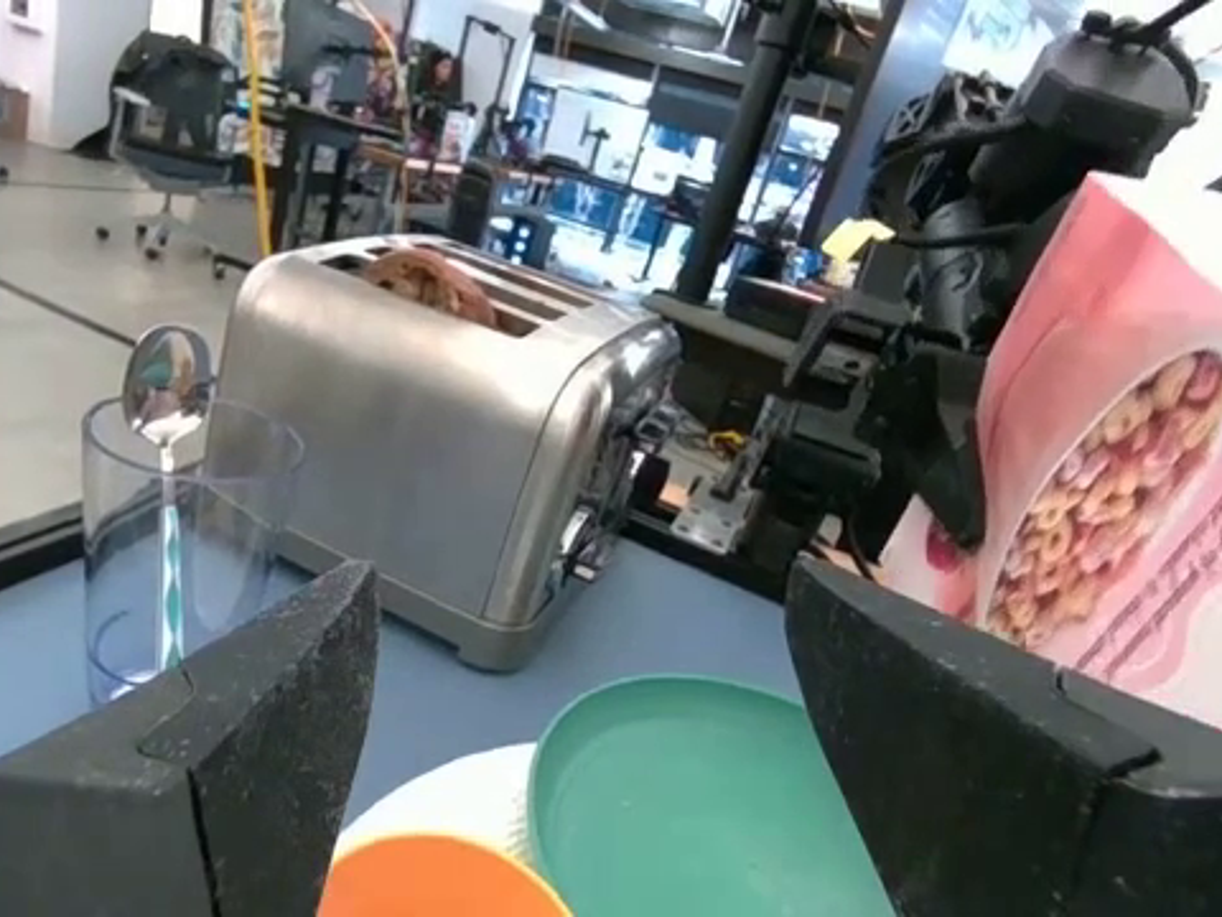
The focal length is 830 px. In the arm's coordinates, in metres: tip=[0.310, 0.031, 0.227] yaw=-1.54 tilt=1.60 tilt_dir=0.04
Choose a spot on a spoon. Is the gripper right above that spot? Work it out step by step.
Spoon: pixel (161, 385)
Spot straight below the gripper: below the picture
Error right in the picture ≈ -0.140 m
Error up in the picture ≈ 0.236 m
Picture right, in the arm's axes = (cos(yaw), sin(yaw)) = (cos(-1.54), sin(-1.54)) = (0.031, -1.000)
Picture up, in the arm's axes = (-sin(yaw), cos(yaw)) = (1.000, 0.031)
Move = error right × picture right + error up × picture up = -0.140 × (0.031, -1.000) + 0.236 × (1.000, 0.031) = (0.232, 0.147) m
Target = tip + move = (0.310, 0.031) + (0.232, 0.147) = (0.542, 0.178) m
Distance to move = √(0.232² + 0.147²) = 0.275 m
Lined up (within 0.02 m)? 0.275 ≥ 0.02, so no
